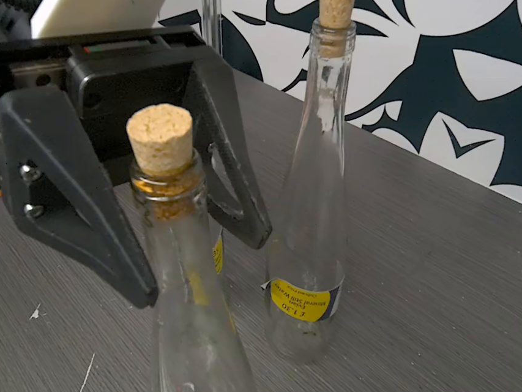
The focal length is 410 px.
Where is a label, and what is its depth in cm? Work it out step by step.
Pixel: (309, 305)
Edge pixels: (271, 297), (336, 305)
Size in the image = √((336 - 271)² + (305 - 297)²) = 65 px
Real size ≈ 5.8 cm
Depth = focal length · real size / size in the image = 410 · 5.8 / 65 = 36.6 cm
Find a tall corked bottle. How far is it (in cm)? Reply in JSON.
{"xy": [305, 247], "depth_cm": 32.9}
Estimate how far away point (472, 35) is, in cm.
59.6
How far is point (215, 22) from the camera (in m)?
0.950
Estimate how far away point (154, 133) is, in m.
0.131
